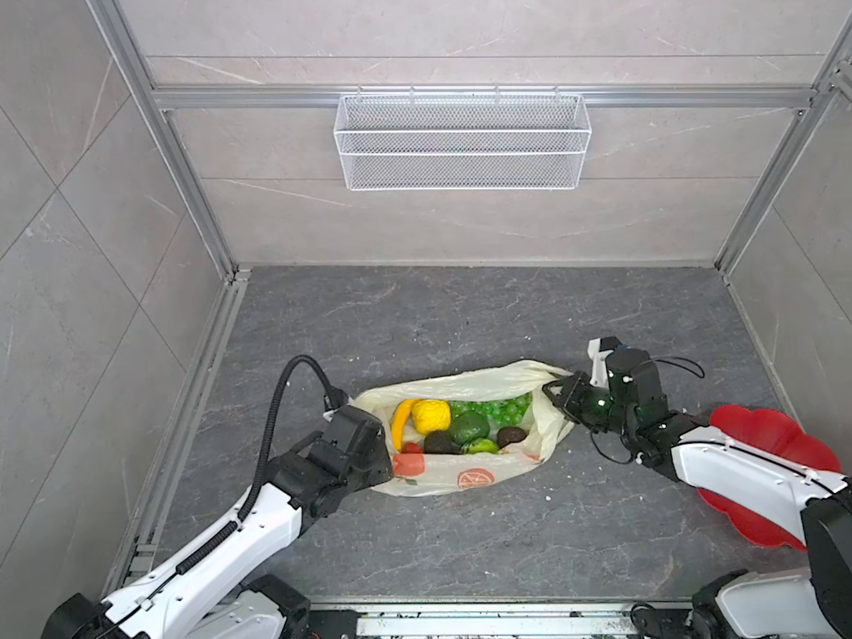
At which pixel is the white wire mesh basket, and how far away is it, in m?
(500, 147), 0.902 m
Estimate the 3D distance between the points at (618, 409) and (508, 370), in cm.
20.1
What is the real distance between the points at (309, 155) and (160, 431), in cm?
61.2
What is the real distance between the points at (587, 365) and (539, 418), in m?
0.262
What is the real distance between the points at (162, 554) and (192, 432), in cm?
21.9
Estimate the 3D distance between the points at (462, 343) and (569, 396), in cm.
35.4
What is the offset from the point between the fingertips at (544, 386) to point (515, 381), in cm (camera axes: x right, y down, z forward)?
-5.2, -1.2, -1.6
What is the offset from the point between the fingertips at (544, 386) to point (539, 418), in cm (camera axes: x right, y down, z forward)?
-1.8, 4.5, -4.9
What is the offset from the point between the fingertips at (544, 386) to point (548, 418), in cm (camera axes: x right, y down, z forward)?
-0.4, 4.2, -5.4
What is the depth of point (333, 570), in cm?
81.4
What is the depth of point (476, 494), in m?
0.891
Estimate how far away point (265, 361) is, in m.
1.064
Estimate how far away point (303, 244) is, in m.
1.220
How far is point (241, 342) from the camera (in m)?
1.098
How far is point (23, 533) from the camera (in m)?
0.688
